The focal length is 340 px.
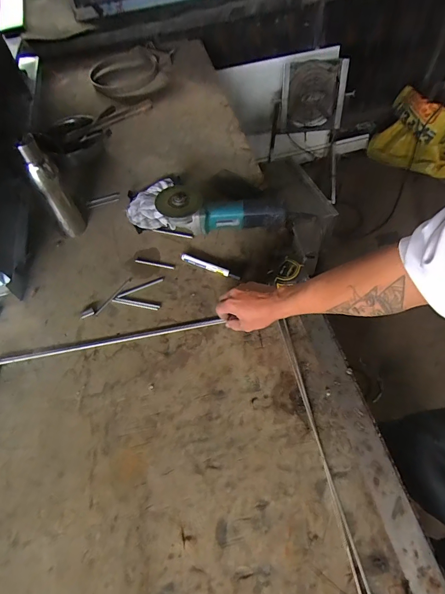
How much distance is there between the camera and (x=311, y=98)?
162.1cm

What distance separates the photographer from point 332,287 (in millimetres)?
460

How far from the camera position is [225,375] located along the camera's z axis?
61.6cm

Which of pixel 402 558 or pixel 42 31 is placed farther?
pixel 42 31

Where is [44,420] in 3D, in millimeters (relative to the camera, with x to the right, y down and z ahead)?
(-309, 214, 595)

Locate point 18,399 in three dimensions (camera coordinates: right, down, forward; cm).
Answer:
(-36.8, 18.5, 62.0)

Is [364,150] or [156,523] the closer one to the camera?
[156,523]

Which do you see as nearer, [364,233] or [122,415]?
[122,415]

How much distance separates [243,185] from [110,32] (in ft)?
3.739

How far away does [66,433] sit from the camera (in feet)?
1.901

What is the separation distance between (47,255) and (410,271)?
0.754m

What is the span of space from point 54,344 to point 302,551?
1.799 ft

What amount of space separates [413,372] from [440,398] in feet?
0.417

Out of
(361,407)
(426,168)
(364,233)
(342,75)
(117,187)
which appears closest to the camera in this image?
(361,407)

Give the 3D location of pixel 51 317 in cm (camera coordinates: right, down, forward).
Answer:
(-35.3, 4.3, 70.8)

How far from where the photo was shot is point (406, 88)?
7.000ft

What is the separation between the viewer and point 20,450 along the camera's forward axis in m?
0.572

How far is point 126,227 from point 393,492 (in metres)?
0.743

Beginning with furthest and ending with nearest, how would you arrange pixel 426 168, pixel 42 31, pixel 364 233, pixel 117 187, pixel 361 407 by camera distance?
pixel 426 168
pixel 364 233
pixel 42 31
pixel 117 187
pixel 361 407

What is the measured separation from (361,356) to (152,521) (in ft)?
3.799

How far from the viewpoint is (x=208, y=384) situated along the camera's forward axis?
607 millimetres

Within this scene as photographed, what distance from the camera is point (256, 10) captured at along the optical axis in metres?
1.571

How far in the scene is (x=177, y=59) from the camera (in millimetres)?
1289
